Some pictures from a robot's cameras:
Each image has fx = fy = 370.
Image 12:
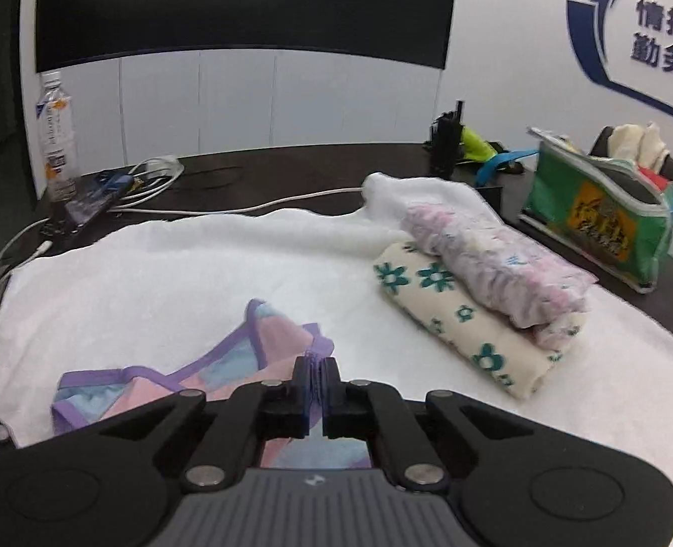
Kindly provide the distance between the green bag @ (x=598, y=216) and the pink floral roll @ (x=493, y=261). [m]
roughly 0.363 meters
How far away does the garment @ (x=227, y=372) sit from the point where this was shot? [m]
I'd say 0.228 meters.
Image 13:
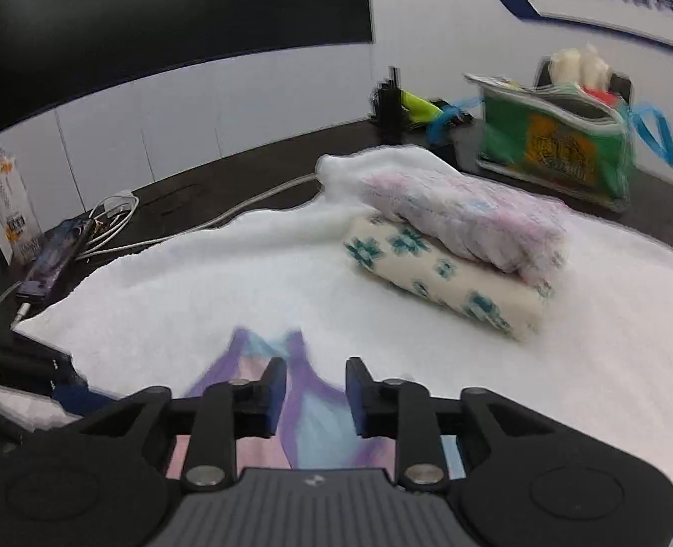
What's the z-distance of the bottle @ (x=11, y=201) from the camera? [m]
Approximately 0.390 meters.
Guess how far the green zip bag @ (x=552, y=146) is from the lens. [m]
0.493 meters.
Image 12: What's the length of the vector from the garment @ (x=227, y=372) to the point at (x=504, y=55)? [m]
2.903 meters or so.
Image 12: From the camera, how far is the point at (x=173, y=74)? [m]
That's 1.534 meters.
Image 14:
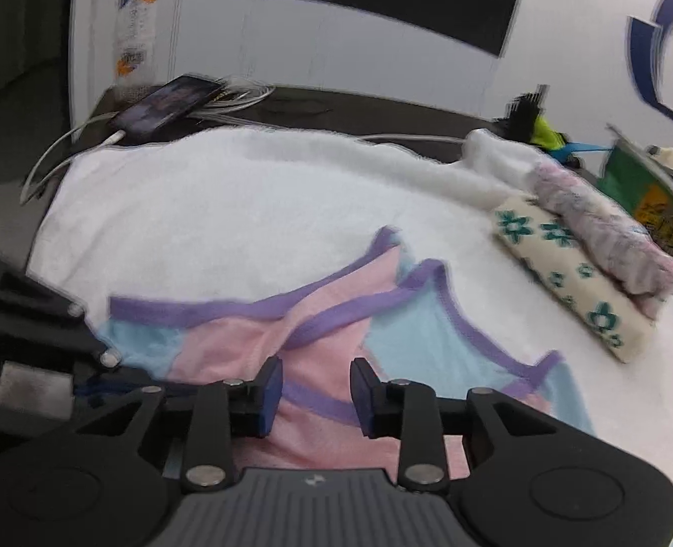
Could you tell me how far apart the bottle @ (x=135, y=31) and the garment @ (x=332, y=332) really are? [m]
Straight line: 0.482 meters.
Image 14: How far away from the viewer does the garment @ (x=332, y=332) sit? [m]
It's about 0.192 meters away.
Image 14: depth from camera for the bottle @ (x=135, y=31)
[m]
Approximately 0.374 meters.
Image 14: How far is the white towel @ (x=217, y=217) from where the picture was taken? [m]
Approximately 0.266 meters.
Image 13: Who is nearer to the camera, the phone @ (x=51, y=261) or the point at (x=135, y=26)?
Should be the phone @ (x=51, y=261).
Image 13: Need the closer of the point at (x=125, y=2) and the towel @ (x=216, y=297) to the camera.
Going with the towel @ (x=216, y=297).
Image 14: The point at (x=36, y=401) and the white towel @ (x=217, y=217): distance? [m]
Estimated: 0.181 meters.
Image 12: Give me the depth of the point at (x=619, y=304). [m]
About 0.387 meters from the camera.
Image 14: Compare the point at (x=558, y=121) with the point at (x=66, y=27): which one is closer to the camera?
The nearer one is the point at (x=66, y=27).
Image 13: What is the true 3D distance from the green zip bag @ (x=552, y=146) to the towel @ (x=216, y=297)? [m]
Somewhere around 0.528 meters.
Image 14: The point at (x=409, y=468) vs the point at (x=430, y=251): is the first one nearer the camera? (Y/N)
Y
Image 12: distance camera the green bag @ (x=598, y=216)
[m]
0.475 meters from the camera.
